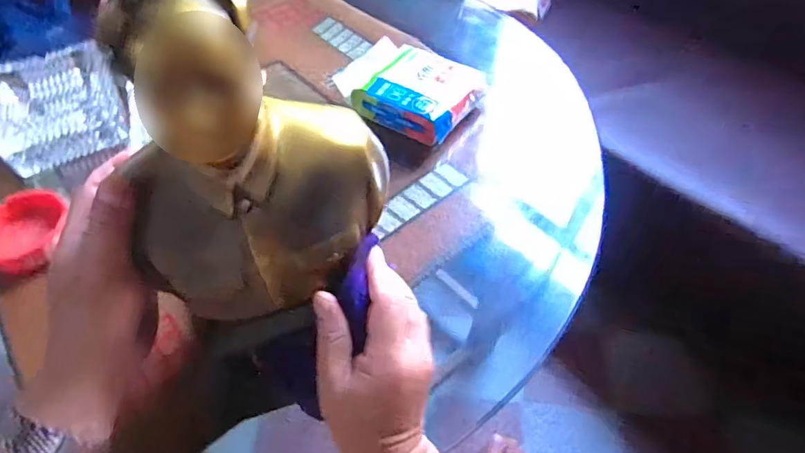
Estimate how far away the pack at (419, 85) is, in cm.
63.3
